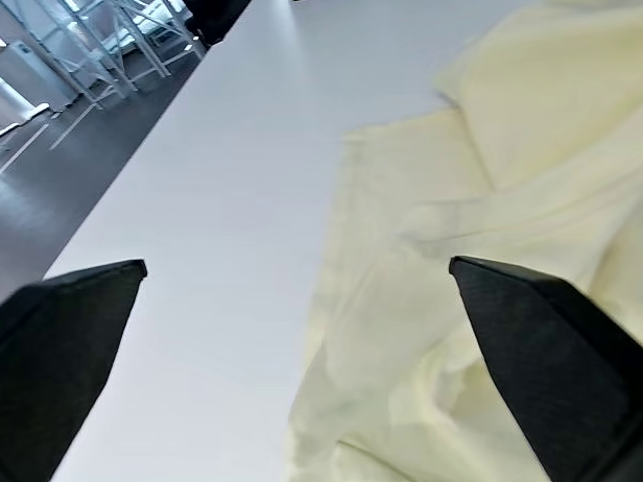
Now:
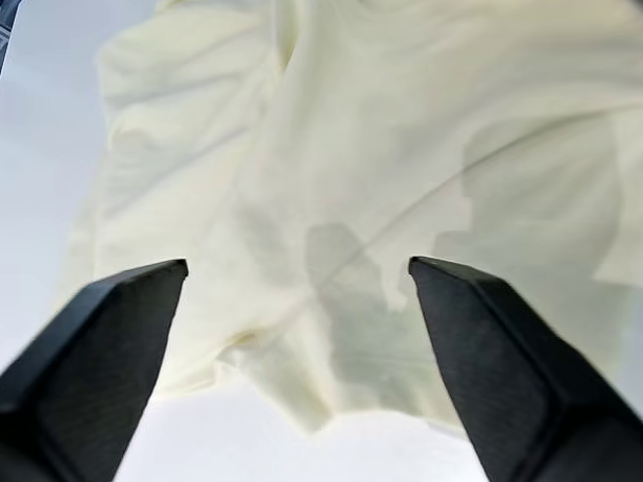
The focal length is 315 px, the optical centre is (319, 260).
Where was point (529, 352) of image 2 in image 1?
on the gripper
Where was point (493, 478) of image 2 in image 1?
on the gripper
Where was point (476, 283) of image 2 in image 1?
on the gripper
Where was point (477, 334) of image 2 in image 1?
on the gripper
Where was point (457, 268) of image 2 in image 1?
on the gripper
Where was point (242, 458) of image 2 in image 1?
out of view
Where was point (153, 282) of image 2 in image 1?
on the gripper
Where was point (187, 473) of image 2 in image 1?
out of view
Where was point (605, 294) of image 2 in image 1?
out of view
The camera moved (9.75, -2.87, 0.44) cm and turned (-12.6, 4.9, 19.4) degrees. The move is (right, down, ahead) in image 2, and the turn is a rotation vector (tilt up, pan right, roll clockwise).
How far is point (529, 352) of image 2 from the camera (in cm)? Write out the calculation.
In image 1: it moves with the camera, so can't triangulate
Estimated depth ≈ 5.4 cm
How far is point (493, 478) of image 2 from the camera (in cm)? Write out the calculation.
In image 1: it moves with the camera, so can't triangulate
Estimated depth ≈ 6.4 cm
